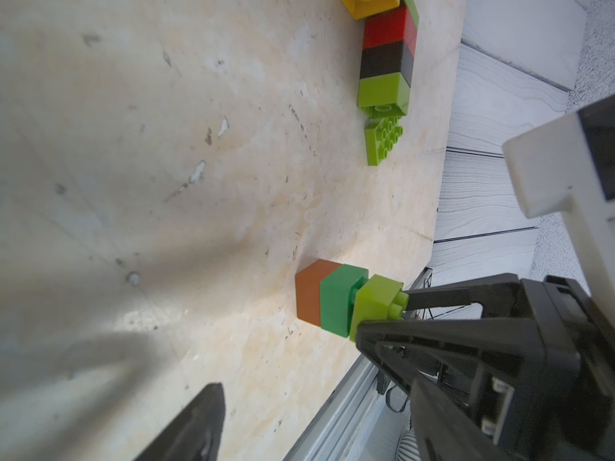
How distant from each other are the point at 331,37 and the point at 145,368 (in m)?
0.189

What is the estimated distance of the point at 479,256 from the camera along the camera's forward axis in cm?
60.7

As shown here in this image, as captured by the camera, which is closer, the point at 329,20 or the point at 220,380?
the point at 220,380

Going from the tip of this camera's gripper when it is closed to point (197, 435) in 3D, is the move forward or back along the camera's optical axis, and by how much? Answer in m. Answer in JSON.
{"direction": "back", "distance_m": 0.021}

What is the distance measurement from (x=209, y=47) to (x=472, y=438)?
0.140m

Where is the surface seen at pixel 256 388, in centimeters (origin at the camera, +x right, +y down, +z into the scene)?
(-3.0, 8.6, 14.7)

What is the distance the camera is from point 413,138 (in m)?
0.357

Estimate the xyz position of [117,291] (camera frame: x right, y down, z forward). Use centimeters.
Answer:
(-6.0, 1.8, 8.2)

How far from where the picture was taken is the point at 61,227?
70 millimetres

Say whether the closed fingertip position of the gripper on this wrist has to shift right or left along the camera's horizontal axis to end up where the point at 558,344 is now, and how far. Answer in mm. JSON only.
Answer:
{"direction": "right", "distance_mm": 87}

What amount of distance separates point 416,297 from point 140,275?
140 mm

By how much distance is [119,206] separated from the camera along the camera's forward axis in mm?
80

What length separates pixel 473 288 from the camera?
0.461 ft

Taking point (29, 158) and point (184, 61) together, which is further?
point (184, 61)

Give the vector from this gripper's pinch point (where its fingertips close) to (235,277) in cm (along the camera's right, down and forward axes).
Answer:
(-3.6, -3.4, 3.0)

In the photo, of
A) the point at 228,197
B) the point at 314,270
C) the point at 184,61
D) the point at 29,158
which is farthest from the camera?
the point at 314,270

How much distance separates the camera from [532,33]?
504mm

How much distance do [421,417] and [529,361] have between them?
4.2 centimetres

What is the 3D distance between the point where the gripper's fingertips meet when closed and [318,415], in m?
0.177

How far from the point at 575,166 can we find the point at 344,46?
151mm

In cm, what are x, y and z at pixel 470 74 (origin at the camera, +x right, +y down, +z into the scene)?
(34.8, -31.2, 56.2)

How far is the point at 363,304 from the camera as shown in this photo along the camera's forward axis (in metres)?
0.142

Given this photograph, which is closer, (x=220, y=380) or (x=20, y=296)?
(x=20, y=296)

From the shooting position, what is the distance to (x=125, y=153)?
0.080 m

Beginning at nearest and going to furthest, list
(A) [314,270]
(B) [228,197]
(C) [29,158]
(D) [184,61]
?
(C) [29,158]
(D) [184,61]
(B) [228,197]
(A) [314,270]

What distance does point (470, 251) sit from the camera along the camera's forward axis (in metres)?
0.616

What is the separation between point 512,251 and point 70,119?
2.400 ft
